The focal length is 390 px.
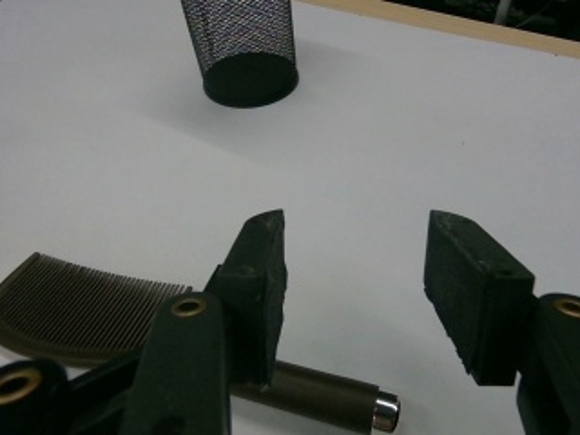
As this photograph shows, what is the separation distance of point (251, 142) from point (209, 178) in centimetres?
4.5

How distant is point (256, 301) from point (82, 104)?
13.53 inches

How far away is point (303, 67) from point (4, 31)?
341 millimetres

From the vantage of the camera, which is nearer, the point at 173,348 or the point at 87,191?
the point at 173,348

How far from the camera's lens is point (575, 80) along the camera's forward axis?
0.318 m

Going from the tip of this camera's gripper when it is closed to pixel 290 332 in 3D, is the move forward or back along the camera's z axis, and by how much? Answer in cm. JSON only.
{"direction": "forward", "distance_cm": 8.5}

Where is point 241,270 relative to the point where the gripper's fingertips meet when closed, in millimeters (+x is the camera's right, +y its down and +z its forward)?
(-27, 2, -36)

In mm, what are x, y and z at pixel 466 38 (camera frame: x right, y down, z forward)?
(177, -179, 379)

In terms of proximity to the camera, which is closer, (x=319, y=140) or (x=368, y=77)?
(x=319, y=140)

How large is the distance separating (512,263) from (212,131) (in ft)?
0.882

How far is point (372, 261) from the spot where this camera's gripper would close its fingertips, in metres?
0.112

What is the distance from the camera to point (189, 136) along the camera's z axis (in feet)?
1.009

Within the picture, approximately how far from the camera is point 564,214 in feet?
0.746

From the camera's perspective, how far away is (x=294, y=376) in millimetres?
164

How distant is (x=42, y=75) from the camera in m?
0.387

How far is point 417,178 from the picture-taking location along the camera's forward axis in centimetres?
25.8

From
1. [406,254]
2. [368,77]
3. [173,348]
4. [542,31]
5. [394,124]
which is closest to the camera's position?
[173,348]

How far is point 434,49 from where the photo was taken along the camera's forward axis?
14.54 inches

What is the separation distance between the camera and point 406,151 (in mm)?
277

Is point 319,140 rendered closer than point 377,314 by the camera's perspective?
No

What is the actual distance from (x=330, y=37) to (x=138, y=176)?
0.245m

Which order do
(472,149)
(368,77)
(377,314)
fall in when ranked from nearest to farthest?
(377,314), (472,149), (368,77)

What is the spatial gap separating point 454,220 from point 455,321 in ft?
0.082

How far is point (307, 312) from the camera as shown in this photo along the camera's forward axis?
0.664ft

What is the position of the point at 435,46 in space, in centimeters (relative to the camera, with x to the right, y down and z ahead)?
(14.2, -16.7, 37.3)

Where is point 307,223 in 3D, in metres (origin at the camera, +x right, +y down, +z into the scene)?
(0.011, 0.004, 0.241)

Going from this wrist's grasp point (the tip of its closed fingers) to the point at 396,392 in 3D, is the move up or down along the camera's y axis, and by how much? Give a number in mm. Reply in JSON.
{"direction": "down", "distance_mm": 70}
